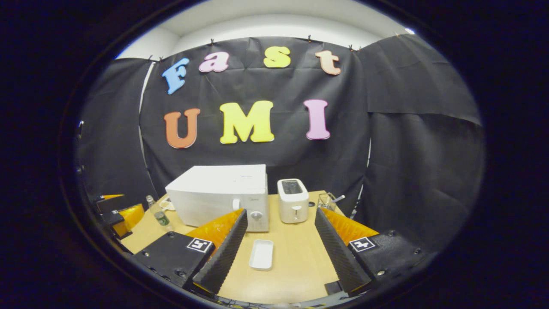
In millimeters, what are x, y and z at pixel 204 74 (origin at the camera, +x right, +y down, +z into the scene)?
(-525, -698, 733)

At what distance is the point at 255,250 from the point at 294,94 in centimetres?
101.4

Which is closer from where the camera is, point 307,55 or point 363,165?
point 307,55

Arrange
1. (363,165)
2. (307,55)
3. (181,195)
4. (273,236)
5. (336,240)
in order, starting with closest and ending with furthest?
1. (336,240)
2. (181,195)
3. (273,236)
4. (307,55)
5. (363,165)

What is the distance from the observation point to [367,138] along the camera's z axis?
0.93m

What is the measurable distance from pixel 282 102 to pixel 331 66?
542mm

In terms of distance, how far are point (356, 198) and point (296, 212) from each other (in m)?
0.88

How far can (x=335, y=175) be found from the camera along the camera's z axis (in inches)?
39.78

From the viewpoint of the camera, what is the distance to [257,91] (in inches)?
33.05

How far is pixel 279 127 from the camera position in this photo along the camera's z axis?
0.91 m

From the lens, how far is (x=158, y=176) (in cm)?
85.7

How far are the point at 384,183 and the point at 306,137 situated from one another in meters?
0.73

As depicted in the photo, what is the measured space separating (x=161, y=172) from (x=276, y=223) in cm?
101.6

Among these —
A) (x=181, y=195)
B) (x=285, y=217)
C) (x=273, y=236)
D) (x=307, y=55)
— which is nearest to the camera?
(x=181, y=195)

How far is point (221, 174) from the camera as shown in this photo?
1.948ft

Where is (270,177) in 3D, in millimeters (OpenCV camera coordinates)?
(-39, 149, 968)

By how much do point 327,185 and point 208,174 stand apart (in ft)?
2.82

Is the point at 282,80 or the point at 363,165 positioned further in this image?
the point at 363,165

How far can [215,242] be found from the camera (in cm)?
7.5

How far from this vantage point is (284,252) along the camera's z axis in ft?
1.34

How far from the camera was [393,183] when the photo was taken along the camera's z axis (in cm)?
69.8

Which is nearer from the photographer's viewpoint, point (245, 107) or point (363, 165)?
point (245, 107)

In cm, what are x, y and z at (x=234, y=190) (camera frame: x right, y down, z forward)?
(-14.6, 12.6, 45.6)
